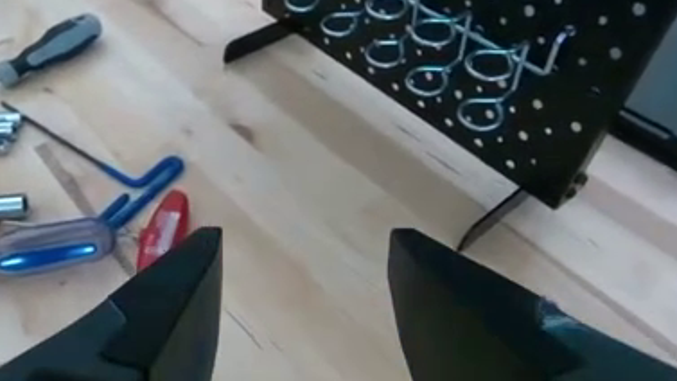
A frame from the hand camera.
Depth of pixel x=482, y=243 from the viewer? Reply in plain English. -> It's about 0.398 m away.
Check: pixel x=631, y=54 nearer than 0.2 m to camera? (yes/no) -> No
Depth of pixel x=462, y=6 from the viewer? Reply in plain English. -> It's roughly 0.374 m from the lens.
